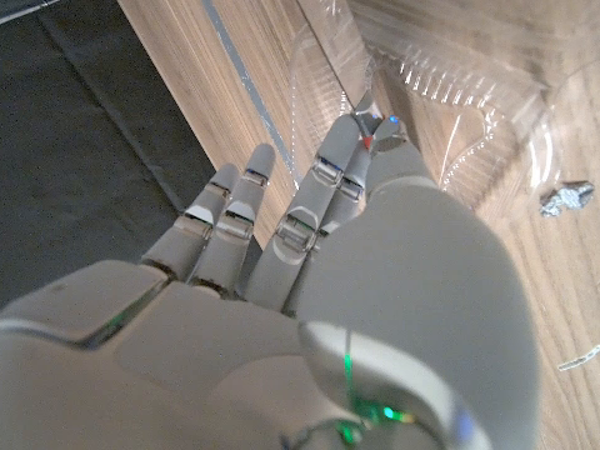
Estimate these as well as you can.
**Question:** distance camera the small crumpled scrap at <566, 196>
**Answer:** 13.8 cm

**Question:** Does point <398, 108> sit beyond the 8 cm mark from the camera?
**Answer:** yes

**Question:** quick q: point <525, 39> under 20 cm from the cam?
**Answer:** yes

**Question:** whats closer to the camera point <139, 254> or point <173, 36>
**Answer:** point <173, 36>

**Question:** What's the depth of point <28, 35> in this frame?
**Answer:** 41.1 cm

